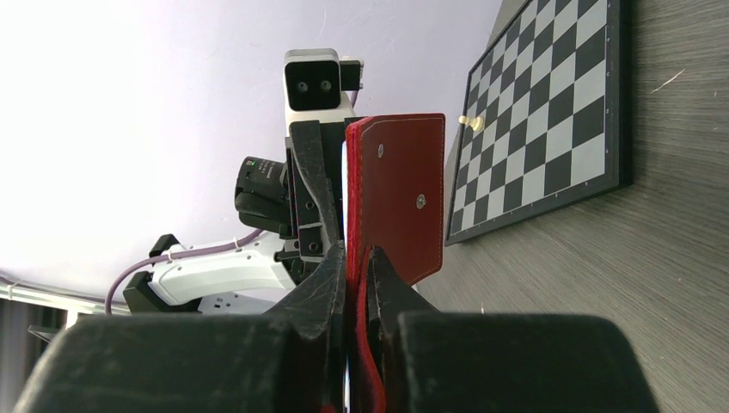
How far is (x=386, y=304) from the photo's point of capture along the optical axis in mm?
82

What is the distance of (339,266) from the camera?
0.111 metres

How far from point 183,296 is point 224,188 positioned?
1.199 ft

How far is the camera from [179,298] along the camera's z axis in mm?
451

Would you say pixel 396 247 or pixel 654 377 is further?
pixel 654 377

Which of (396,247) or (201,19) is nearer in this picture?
(396,247)

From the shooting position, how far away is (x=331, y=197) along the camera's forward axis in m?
0.228

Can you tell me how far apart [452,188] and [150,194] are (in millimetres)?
615

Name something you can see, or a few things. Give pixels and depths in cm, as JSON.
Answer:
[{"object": "red cover", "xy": [400, 198], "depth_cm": 14.6}]

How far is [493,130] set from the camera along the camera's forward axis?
0.494 metres

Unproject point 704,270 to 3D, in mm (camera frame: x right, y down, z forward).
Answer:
(198, 37, 216)

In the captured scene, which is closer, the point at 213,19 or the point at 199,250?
the point at 199,250

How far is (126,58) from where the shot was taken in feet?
2.253

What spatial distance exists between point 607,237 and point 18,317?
108.7 cm

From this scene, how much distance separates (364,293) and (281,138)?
2.298ft

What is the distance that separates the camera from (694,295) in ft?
0.714

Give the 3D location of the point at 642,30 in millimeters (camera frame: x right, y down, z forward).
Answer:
(231, -148, 307)

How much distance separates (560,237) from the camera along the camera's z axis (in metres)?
0.343
